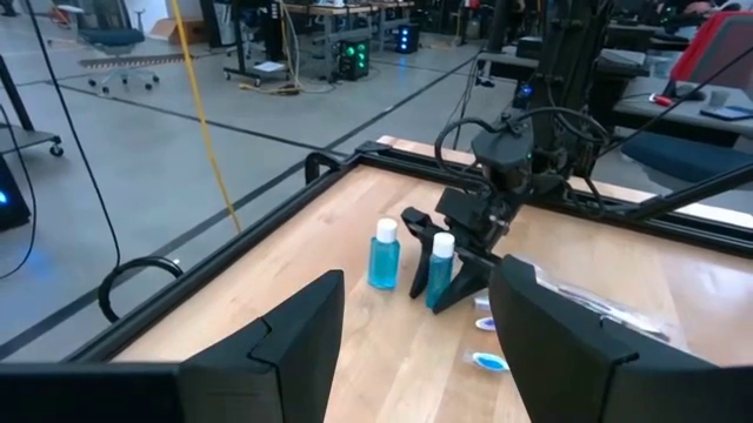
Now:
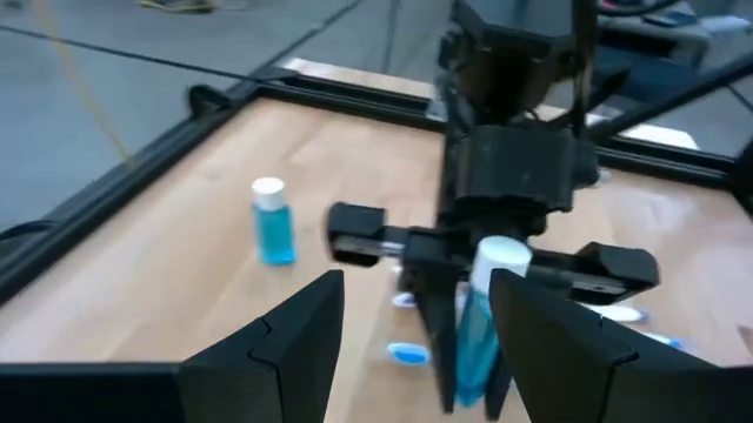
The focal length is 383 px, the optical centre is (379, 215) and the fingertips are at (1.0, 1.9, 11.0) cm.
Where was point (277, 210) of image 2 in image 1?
[390, 243]
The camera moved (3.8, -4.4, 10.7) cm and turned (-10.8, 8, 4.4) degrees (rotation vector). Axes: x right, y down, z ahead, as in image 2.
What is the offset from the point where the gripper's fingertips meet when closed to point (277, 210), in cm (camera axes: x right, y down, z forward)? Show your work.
Same point in image 1: (390, 243)
Lens distortion: small
With the camera's turn undone = (390, 243) rotated by (10.8, -8, -4.4) degrees = (336, 172)
Parallax in x = 336 - 277 = 59 px
Pixels from centre = 336 - 379 = -43 px
Depth = (focal length * move right - pixels from centre * move ahead) / parallax = (383 * 3.8 - (-43) * 10.7) / 59 = (1455.4 - (-460.1)) / 59 = 1915.5 / 59 = 32.5 cm
Right of the camera = (x - centre x) * depth / focal length = (277 - 379) * 32.5 / 383 = -8.7 cm
Down from the camera = (y - centre y) * depth / focal length = (210 - 215) * 32.5 / 383 = -0.4 cm
Offset = (right, down, depth) - fingertips = (-8.7, -0.4, 32.5) - (1.0, 1.9, 11.0) = (-9.7, -2.3, 21.5) cm
Between the fingers? no
